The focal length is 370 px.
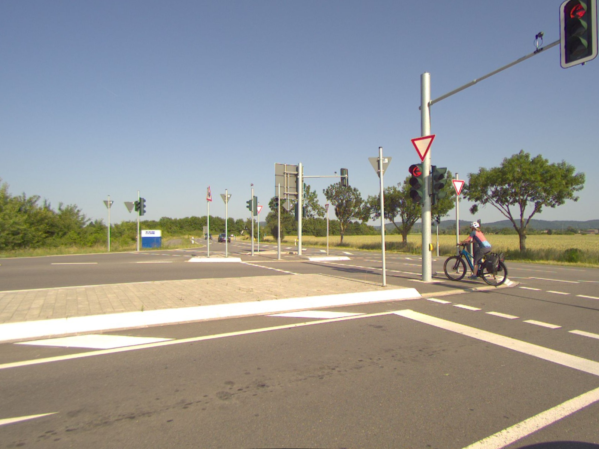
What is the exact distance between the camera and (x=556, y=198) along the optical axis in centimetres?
3481

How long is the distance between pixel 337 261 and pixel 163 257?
8.02m

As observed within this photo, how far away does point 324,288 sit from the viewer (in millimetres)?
7826

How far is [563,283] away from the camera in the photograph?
1102 cm

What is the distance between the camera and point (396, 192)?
47.1m

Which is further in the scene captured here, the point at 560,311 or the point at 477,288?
the point at 477,288

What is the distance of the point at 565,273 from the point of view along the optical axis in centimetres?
1404

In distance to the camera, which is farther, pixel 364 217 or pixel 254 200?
pixel 364 217

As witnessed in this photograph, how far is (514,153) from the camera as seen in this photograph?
33.1m

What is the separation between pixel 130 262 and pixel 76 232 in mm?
26984

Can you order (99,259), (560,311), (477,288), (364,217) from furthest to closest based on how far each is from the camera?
(364,217) > (99,259) > (477,288) > (560,311)

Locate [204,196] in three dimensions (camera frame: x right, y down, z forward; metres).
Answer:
(-4.51, -1.29, 17.38)

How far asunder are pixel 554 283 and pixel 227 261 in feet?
37.8

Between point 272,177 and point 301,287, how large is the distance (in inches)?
690

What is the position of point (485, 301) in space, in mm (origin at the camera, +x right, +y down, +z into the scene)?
(3846, 1540, 7712)

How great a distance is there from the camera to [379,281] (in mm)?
9208

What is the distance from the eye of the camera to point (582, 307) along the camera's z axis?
7353mm

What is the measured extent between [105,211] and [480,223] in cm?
1923

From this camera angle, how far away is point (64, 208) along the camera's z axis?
38.9m

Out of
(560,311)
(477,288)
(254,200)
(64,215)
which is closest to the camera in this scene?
(560,311)

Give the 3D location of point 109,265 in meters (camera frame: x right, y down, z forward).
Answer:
(-6.75, 1.38, 12.87)

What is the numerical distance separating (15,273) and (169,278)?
4.75 metres
